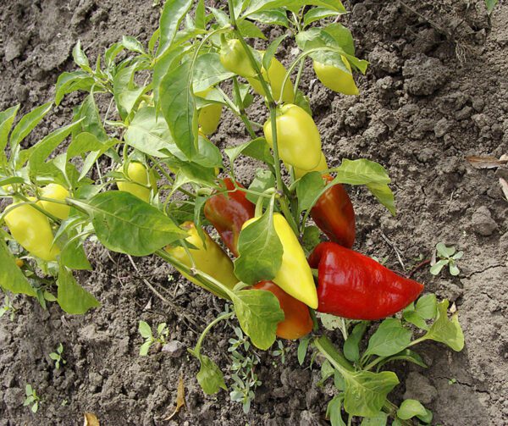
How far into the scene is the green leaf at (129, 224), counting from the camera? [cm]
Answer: ~76.6 centimeters
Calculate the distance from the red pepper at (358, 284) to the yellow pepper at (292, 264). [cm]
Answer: ~8.1 centimeters
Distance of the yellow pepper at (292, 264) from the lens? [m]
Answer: ~0.819 meters
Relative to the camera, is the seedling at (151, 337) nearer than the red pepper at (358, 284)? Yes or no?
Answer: No
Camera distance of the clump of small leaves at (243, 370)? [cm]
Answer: ~105.0 centimeters
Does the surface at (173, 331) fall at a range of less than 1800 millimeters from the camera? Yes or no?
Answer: Yes
